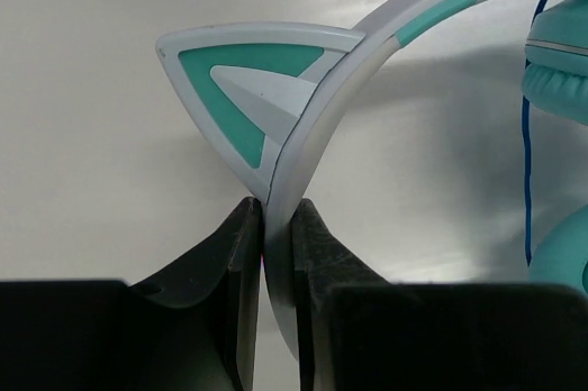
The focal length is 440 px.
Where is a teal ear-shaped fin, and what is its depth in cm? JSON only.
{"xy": [244, 79], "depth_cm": 11.3}
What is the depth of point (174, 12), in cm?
21.6
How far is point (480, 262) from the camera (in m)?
0.219
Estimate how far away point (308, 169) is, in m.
0.121
